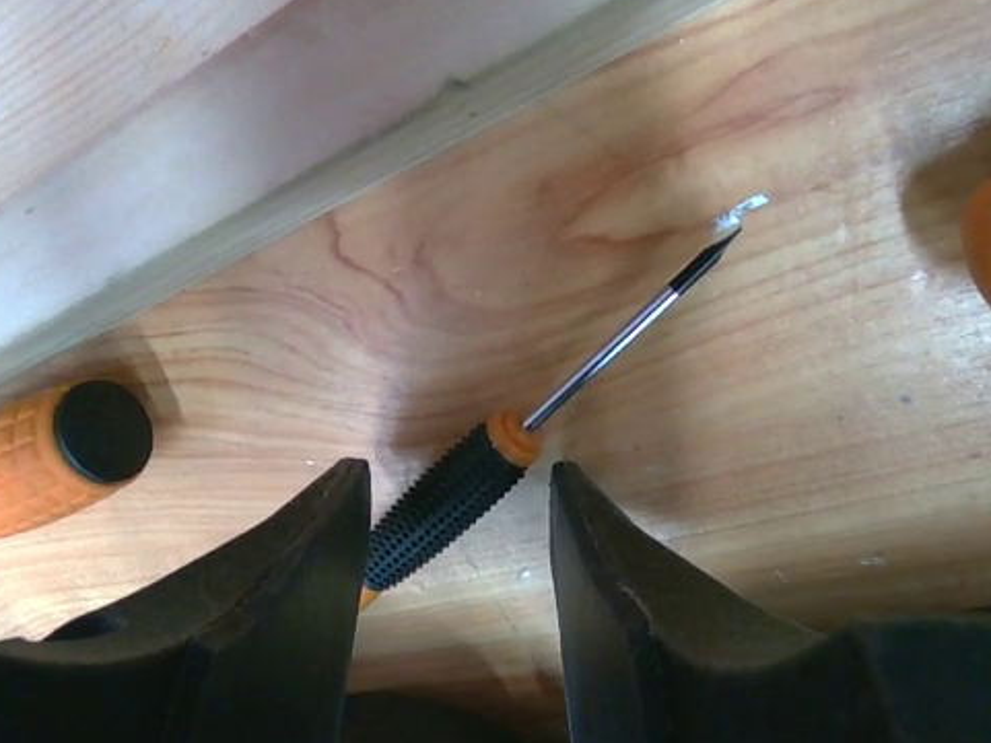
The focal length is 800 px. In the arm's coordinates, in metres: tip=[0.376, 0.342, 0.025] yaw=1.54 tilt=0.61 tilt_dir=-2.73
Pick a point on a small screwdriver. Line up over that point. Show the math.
Small screwdriver: pixel (487, 462)
Where the gripper would land: (457, 484)
Error right in the image ≈ 0.006 m
Error up in the image ≈ 0.005 m
Image right, in the arm's axes = (cos(yaw), sin(yaw)) = (cos(1.54), sin(1.54)) = (0.031, 1.000)
Image up, in the arm's axes = (-sin(yaw), cos(yaw)) = (-1.000, 0.031)
Move = error right * image right + error up * image up = 0.006 * (0.031, 1.000) + 0.005 * (-1.000, 0.031) = (-0.005, 0.006) m
Goal = tip + move = (0.376, 0.342) + (-0.005, 0.006) = (0.371, 0.348) m
Length of the move = sqrt((-0.005)^2 + 0.006^2) = 0.008 m
Lined up to begin with (within 0.02 m)? 0.008 < 0.02, so yes
